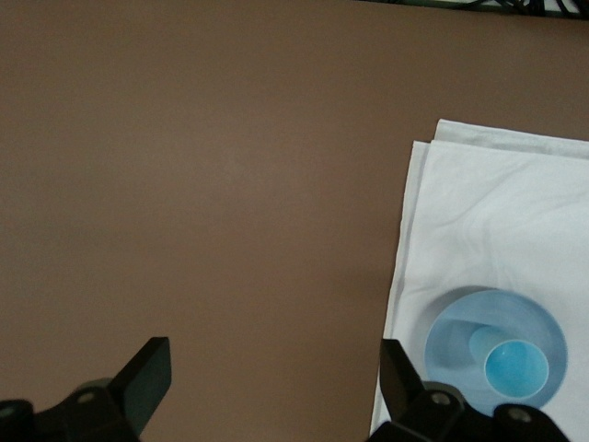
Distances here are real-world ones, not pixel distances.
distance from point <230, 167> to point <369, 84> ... 24.3 centimetres
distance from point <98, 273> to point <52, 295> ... 9.4 centimetres
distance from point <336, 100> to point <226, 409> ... 51.9 centimetres
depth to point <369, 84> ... 52.6 centimetres
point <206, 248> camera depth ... 56.7 centimetres
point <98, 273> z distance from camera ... 58.8 centimetres
